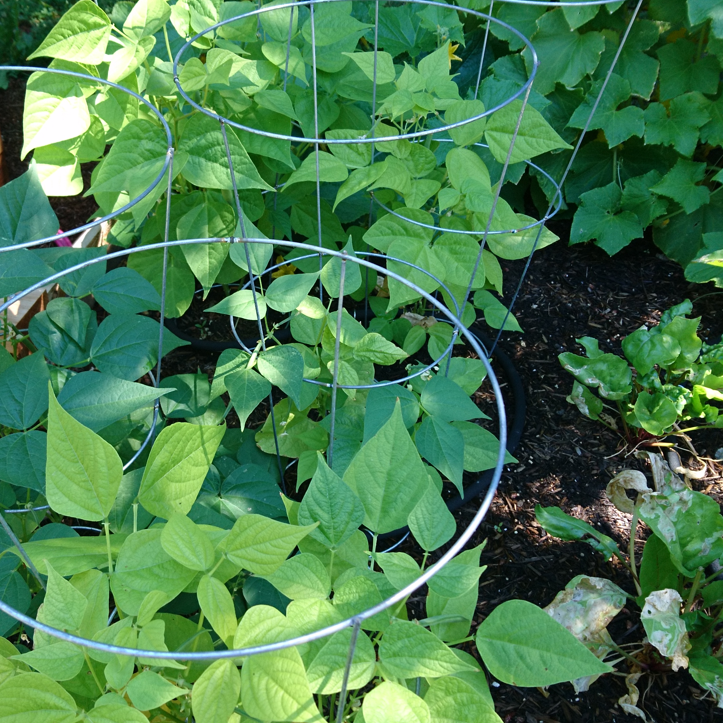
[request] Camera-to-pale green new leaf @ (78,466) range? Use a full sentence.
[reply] Looking through the camera, the pale green new leaf @ (78,466) is about 57.9 cm away.
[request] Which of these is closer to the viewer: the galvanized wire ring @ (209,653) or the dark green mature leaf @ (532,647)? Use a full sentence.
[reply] Measured from the camera, the closer of the galvanized wire ring @ (209,653) and the dark green mature leaf @ (532,647) is the galvanized wire ring.
